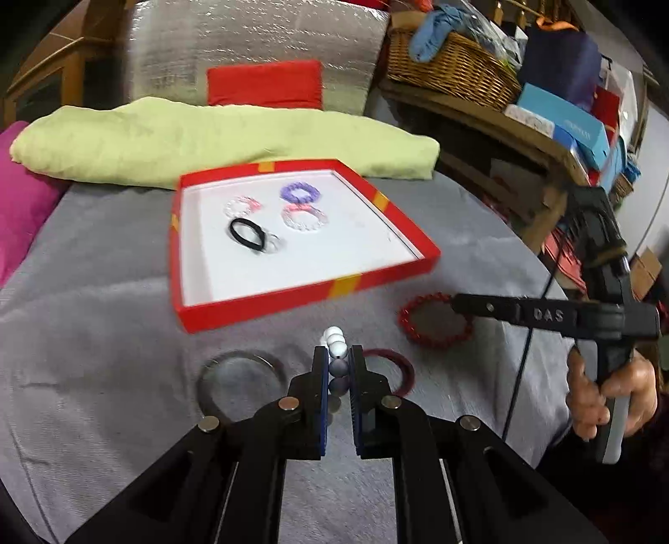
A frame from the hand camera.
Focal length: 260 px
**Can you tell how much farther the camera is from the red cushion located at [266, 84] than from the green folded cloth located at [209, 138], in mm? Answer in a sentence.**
That's about 312 mm.

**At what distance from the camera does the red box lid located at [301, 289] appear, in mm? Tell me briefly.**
Roughly 199 mm.

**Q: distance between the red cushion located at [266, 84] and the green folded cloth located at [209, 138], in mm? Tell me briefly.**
Best guess: 543 mm.

